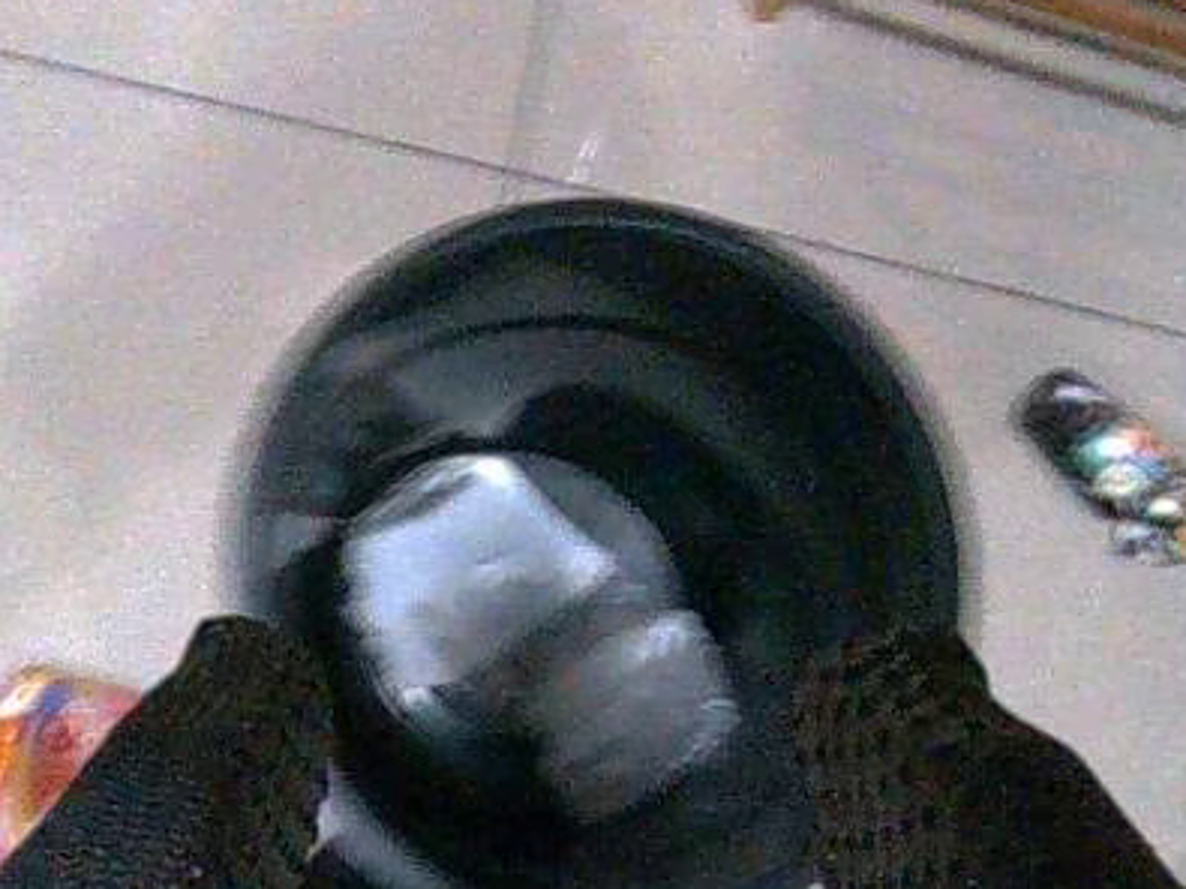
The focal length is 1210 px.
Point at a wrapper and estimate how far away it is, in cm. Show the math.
Location: (1118, 464)
Edges: (1085, 499), (1151, 429)
Span in pixels = √((1151 - 1085)² + (499 - 429)²) = 96 px
Physical span ≈ 5.2 cm
Depth = focal length × physical span / span in pixels = 1210 × 5.2 / 96 = 65.5 cm
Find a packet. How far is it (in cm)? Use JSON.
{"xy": [25, 758], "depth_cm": 58.6}
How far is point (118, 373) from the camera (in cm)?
62.5
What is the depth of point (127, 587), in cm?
61.0
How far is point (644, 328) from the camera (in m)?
0.480
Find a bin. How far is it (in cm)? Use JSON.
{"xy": [887, 515], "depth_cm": 43.1}
